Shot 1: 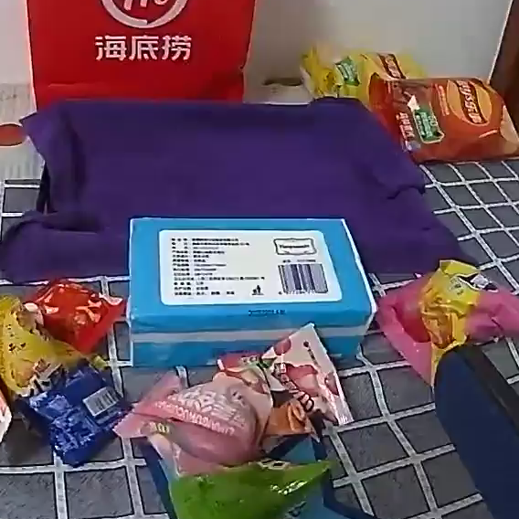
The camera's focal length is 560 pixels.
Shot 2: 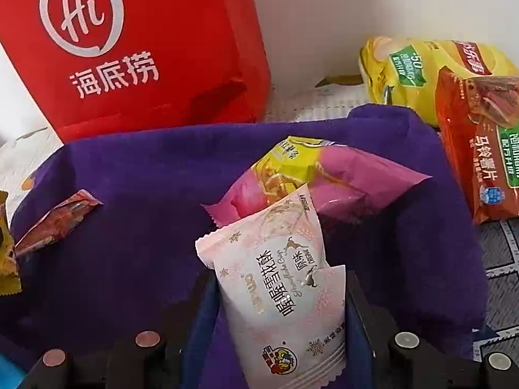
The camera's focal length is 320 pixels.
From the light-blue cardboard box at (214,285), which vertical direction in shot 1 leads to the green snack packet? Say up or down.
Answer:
down
